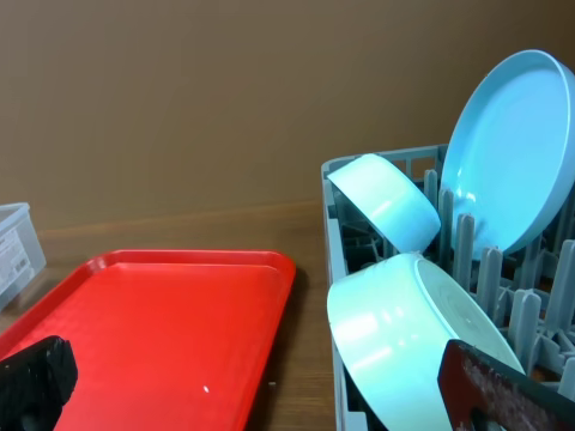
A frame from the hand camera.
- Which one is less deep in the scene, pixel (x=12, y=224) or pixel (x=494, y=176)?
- Pixel (x=494, y=176).
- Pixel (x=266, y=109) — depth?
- About 57.3 centimeters.
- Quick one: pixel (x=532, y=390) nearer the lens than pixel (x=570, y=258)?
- Yes.
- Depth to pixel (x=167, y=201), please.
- About 64.4 centimeters.
